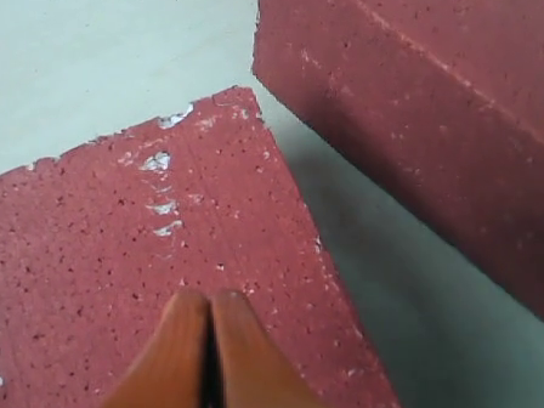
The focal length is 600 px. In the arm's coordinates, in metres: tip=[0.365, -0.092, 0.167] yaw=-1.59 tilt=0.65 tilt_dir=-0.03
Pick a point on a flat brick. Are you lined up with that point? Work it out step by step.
Flat brick: at (96, 254)
Going straight down, the gripper lands at: (201, 347)
Error right in the image ≈ -0.039 m
Error up in the image ≈ 0.031 m
Image right, in the arm's axes = (cos(yaw), sin(yaw)) = (cos(-1.59), sin(-1.59)) = (-0.019, -1.000)
Image up, in the arm's axes = (-sin(yaw), cos(yaw)) = (1.000, -0.019)
Move = error right * image right + error up * image up = -0.039 * (-0.019, -1.000) + 0.031 * (1.000, -0.019) = (0.032, 0.038) m
Target = tip + move = (0.365, -0.092) + (0.032, 0.038) = (0.397, -0.054) m
Distance to move = sqrt(0.032^2 + 0.038^2) = 0.050 m
Lined up (within 0.02 m)? 0.050 >= 0.02, so no
